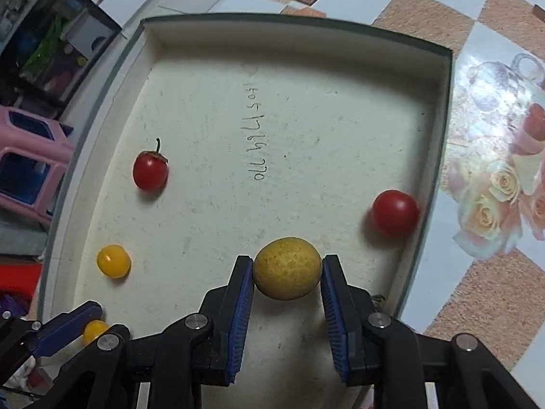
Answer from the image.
Input: In image pixels, stepping by dx = x of the stemmed red tomato located at (149, 170) minus x of the tan longan located at (287, 269) moves you which way, left or right?
1: right
2: left
Output: 2: left
Input: Moving from the yellow tomato located at (113, 260) to the tan longan located at (287, 269), does the horizontal pixel coordinate increase?
1: yes
2: no
Output: 1: yes
Input: Starting from the centre of the picture, which direction leads toward the yellow tomato located at (113, 260), left or right?
1: right
2: left
Output: 2: left
